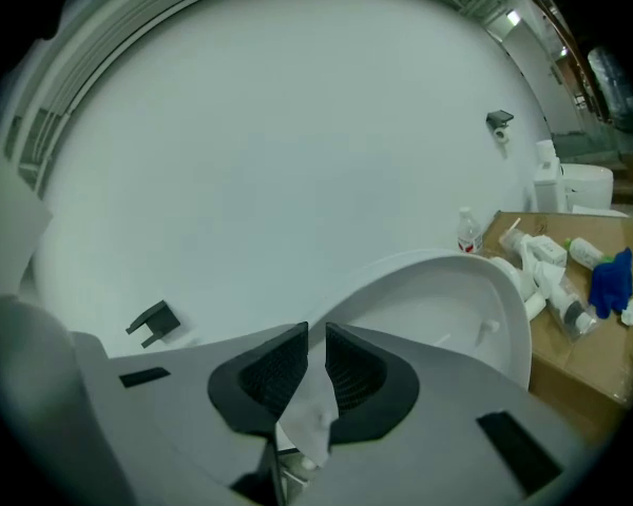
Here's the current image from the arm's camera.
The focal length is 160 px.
What's the distance to the spot at (273, 241) from the camera position in cm? Answer in a sentence.
Relative to the camera, the spot at (273, 241) sits at a depth of 40.9 cm.
Now find how far the spot at (415, 167) is from the spot at (273, 241). (in cm) Answer in a sentence.
Between the spot at (273, 241) and the spot at (415, 167), the distance is 48.7 cm.
From where this photo was taken, how far away is the spot at (279, 276) in cm? Answer in a sentence.
The scene depth at the spot at (279, 276) is 42.4 cm.
Judging from the image, how far is the spot at (289, 304) from the spot at (456, 167) in cm? Answer in a sentence.
The spot at (289, 304) and the spot at (456, 167) are 75.1 cm apart.
